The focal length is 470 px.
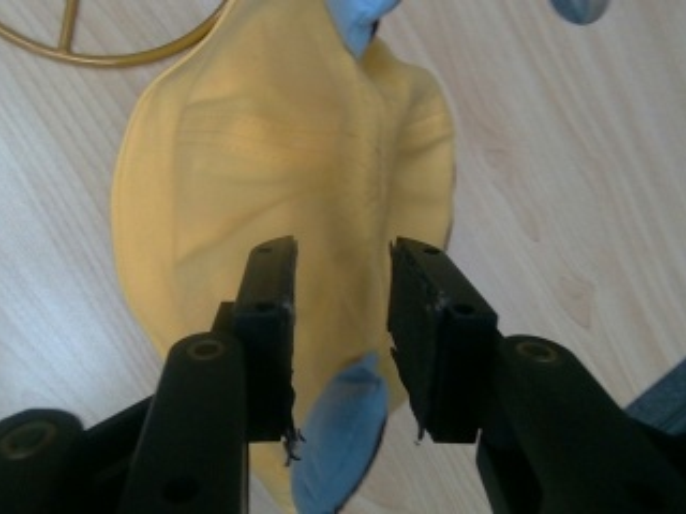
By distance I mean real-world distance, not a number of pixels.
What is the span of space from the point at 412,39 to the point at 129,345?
0.227m

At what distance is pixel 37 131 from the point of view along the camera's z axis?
20.8cm

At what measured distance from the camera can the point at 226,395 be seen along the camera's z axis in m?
0.060

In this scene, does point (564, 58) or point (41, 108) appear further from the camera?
point (564, 58)

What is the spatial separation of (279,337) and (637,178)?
12.79 inches

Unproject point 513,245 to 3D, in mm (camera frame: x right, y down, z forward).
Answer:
(102, -7, 294)

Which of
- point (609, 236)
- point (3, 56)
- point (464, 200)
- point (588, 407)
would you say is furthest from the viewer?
point (609, 236)

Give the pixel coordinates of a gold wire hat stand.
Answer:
[69, 37]

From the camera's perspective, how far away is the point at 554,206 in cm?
30.2

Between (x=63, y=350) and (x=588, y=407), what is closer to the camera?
(x=588, y=407)

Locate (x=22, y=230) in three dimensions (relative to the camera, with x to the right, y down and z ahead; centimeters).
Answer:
(-15.2, -1.3, 20.7)

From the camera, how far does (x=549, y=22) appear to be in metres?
0.298

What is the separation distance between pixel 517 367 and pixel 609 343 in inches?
11.50

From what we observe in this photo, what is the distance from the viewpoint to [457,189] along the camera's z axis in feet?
0.921

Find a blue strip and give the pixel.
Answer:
(331, 435)

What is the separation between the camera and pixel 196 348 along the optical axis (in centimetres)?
6.9

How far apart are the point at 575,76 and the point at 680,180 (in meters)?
0.106

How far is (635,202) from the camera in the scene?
1.057ft

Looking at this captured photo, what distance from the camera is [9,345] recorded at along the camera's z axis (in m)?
0.206
